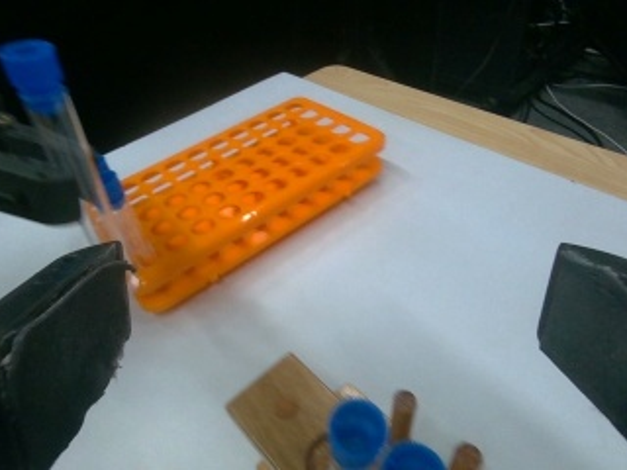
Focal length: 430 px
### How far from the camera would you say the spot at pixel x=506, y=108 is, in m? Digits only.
1.574

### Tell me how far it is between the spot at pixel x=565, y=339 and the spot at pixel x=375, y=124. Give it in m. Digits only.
0.417

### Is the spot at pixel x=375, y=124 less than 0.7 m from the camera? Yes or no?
Yes

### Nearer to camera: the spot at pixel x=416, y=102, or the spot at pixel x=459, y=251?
spot at pixel x=459, y=251

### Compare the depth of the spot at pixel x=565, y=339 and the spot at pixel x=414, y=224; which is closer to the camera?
spot at pixel x=565, y=339

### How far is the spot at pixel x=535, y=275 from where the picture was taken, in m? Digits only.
0.306

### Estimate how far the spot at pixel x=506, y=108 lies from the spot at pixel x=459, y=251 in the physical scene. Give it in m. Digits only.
1.454

